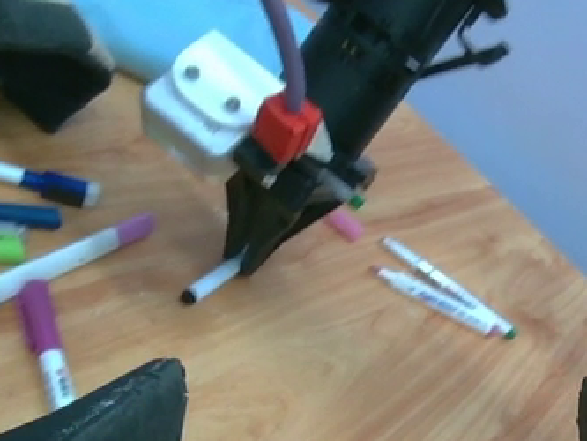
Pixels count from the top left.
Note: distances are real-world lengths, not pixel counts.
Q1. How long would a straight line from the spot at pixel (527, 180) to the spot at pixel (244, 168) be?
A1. 0.576 m

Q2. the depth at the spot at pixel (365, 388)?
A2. 0.405 m

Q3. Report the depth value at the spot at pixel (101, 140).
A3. 0.466 m

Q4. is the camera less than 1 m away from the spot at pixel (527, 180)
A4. yes

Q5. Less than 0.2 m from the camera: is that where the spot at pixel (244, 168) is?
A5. no

